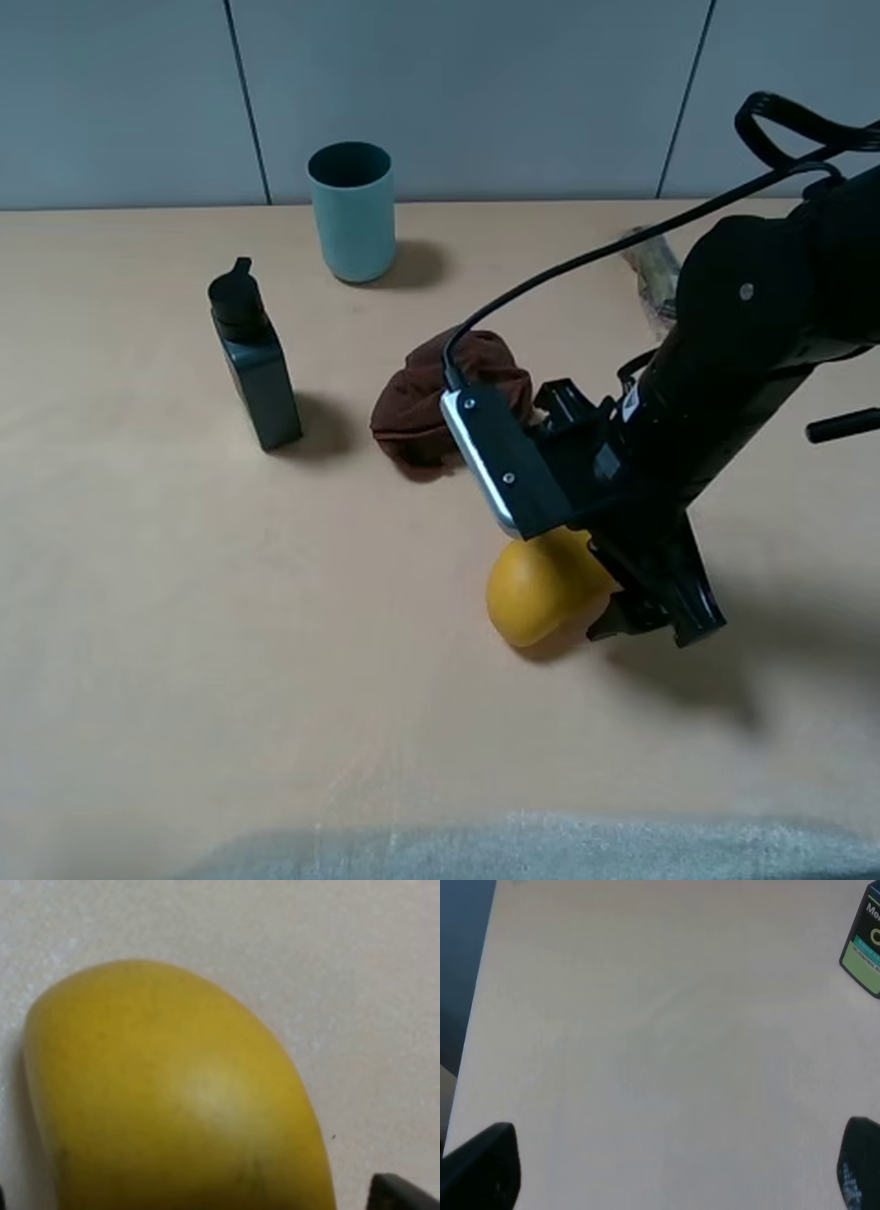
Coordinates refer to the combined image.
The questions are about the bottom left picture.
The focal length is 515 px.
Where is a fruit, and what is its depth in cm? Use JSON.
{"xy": [177, 1135], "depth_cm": 8.6}
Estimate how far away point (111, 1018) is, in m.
0.092
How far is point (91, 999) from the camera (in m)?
0.095
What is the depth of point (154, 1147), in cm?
8.6
